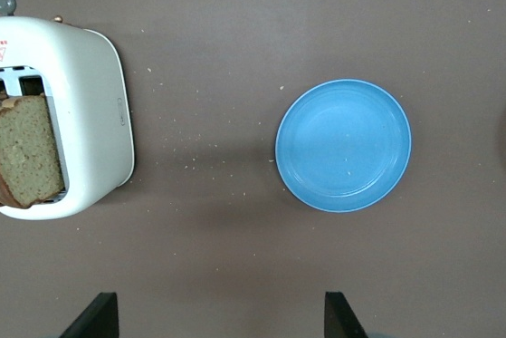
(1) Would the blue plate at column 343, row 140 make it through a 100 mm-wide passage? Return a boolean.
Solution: False
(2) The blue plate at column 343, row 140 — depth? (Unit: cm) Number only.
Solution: 53.0
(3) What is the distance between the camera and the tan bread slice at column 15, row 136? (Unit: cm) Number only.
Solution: 33.5
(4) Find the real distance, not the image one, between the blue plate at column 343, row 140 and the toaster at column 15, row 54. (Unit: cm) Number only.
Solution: 42.9
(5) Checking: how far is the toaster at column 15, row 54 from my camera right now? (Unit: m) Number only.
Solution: 0.358
